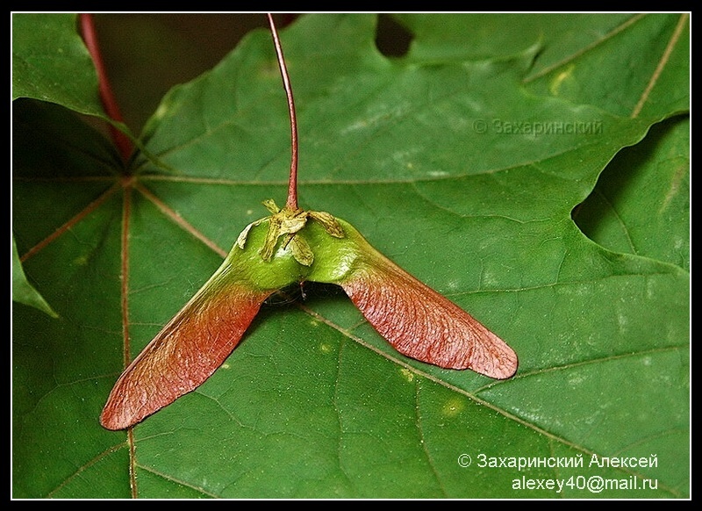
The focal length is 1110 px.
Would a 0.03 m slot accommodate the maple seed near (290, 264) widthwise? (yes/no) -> No.
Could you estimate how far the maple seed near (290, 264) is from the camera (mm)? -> Approximately 177 mm.
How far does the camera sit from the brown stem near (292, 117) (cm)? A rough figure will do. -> Approximately 18 cm.
